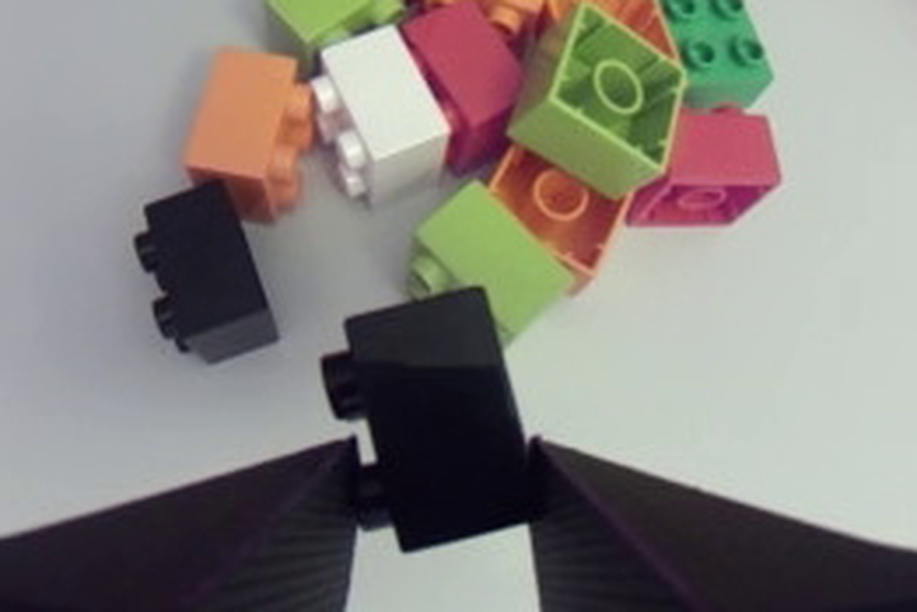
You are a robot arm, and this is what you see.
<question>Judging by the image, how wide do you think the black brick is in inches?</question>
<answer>0.7 inches</answer>
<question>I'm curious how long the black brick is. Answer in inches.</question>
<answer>1.2 inches</answer>
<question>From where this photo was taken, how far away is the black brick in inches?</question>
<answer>3.8 inches</answer>
